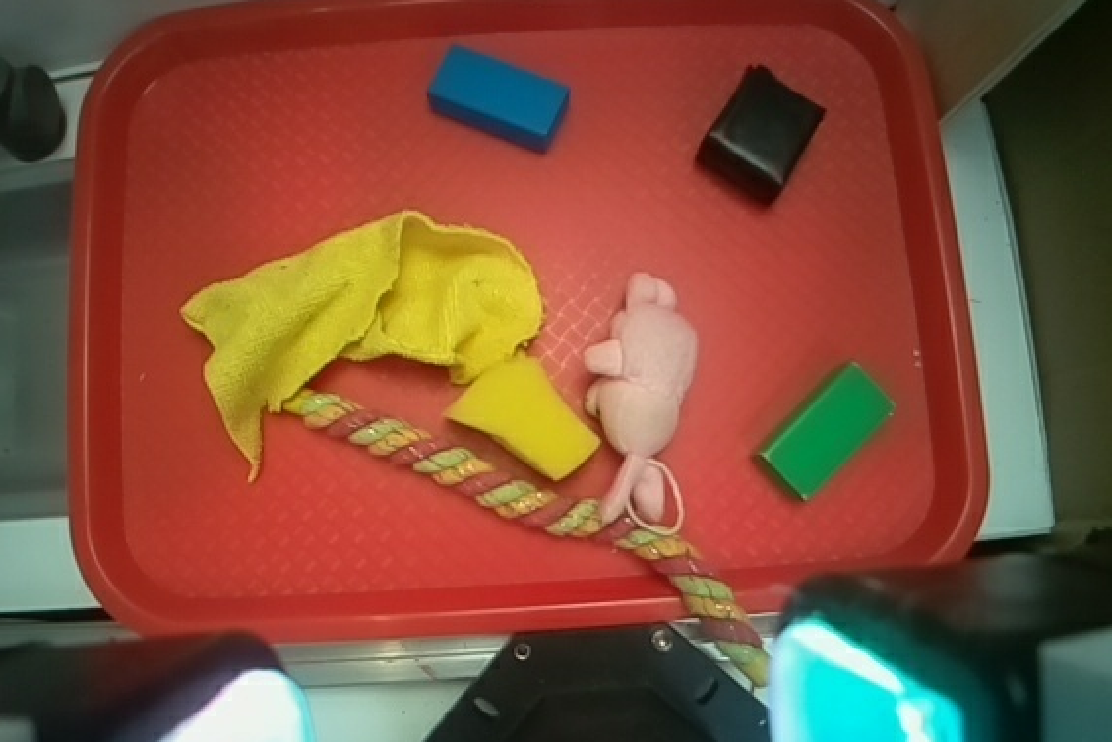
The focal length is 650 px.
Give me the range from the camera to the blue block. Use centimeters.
29.2
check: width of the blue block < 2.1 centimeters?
No.
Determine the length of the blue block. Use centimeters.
6.1
